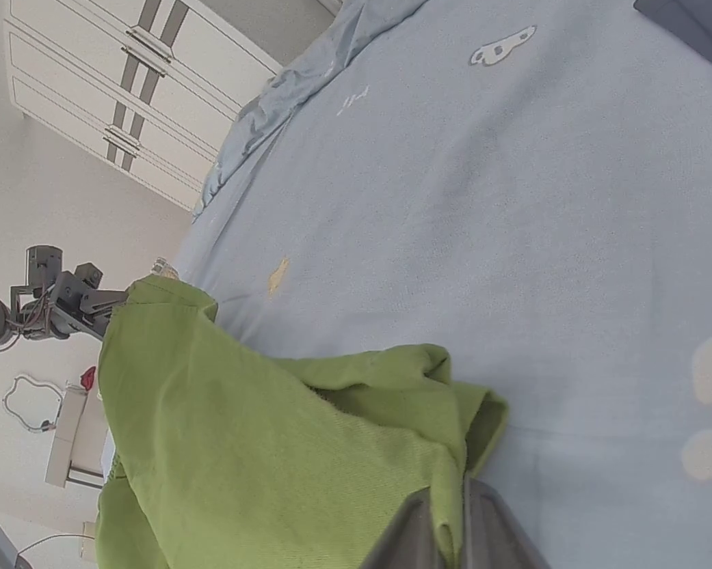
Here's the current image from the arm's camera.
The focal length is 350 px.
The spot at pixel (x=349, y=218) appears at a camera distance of 24.1 cm.
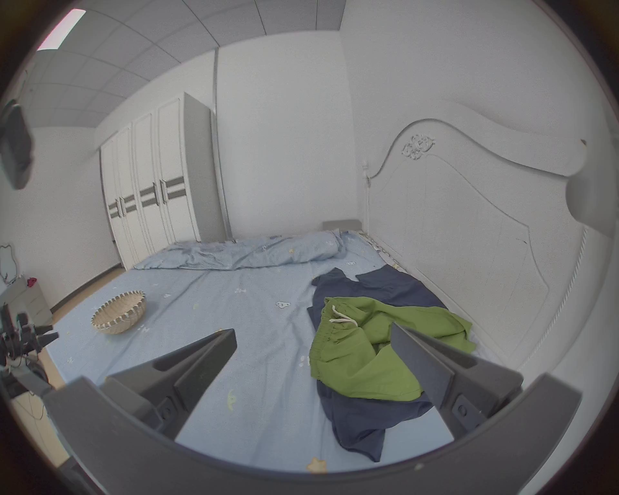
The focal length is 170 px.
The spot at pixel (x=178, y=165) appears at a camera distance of 119.5 cm.
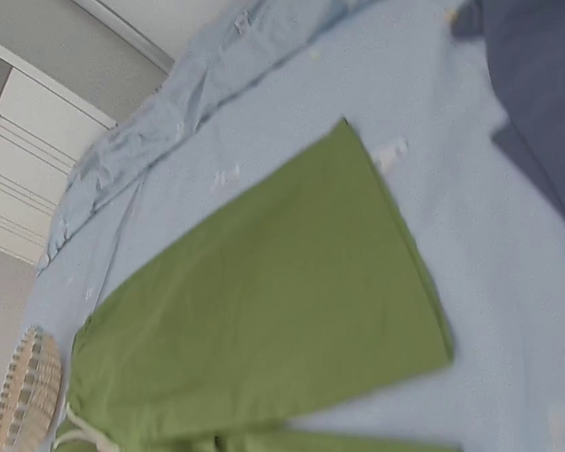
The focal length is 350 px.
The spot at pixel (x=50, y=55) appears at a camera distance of 117.7 cm.
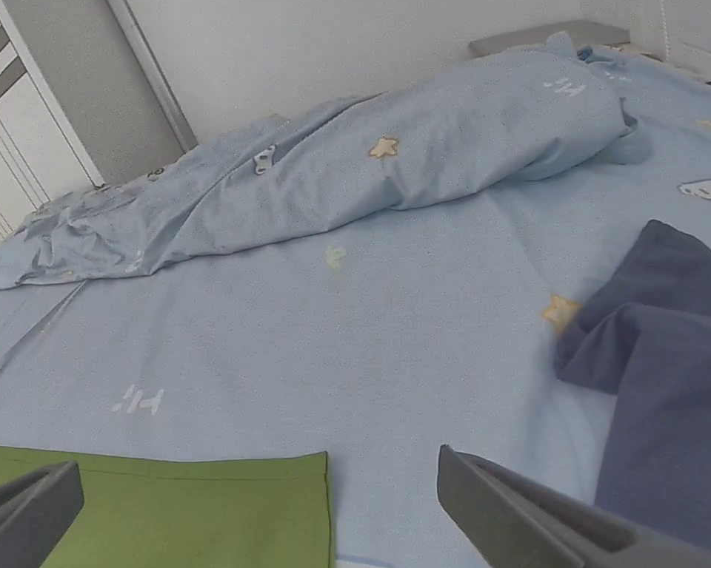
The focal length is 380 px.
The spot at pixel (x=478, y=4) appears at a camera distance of 107.6 cm.
